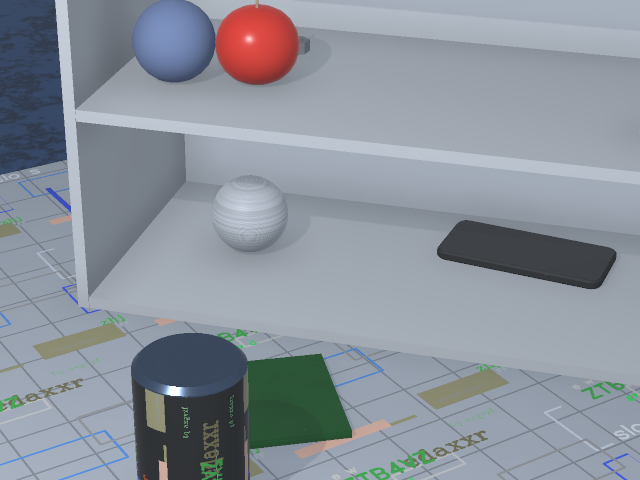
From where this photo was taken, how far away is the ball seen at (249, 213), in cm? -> About 124.2 cm
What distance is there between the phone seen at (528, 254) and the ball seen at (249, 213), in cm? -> About 24.3 cm
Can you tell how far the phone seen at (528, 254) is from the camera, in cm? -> About 126.6 cm
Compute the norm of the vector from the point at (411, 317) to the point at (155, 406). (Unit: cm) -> About 32.7 cm
